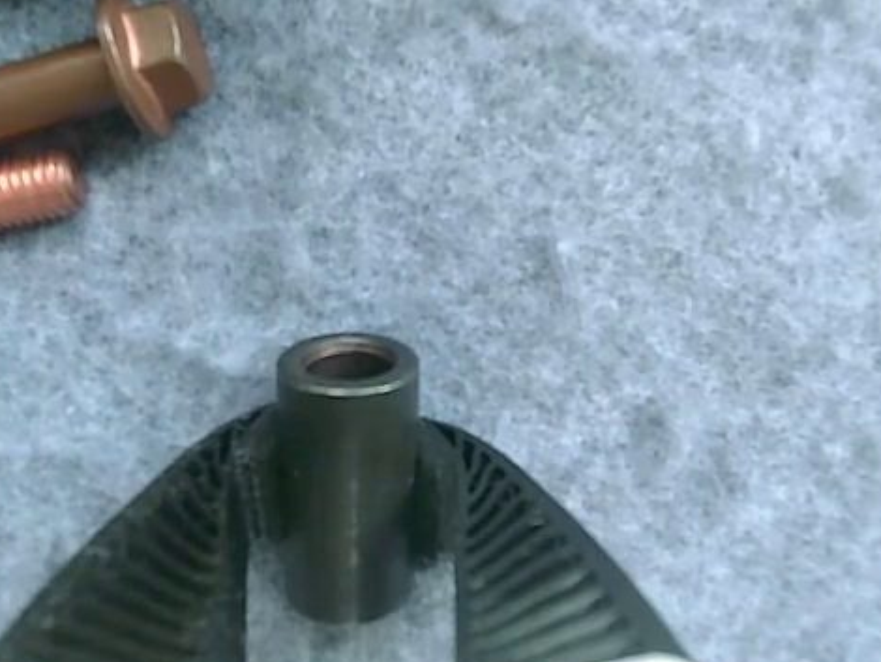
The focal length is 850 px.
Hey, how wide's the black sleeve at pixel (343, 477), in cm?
1.8 cm

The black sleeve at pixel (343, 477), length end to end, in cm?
3.7 cm

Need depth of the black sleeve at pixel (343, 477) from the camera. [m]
0.105 m

